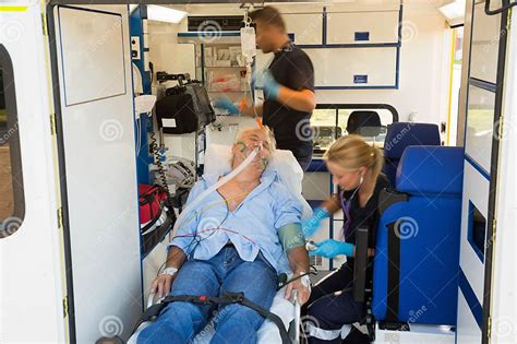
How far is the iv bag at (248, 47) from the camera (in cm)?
379.0
